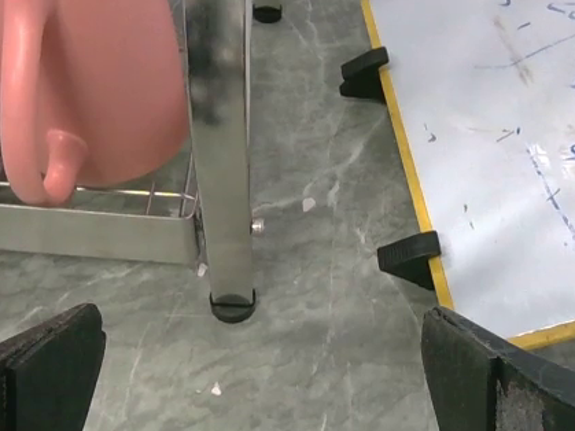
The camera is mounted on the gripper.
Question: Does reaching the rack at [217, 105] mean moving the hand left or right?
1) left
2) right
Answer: 1

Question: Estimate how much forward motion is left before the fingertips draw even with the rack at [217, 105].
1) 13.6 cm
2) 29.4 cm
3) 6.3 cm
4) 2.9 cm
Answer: 3

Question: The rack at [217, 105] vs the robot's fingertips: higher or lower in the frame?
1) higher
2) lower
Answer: 1

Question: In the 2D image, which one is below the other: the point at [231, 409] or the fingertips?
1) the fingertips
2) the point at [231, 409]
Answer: 2

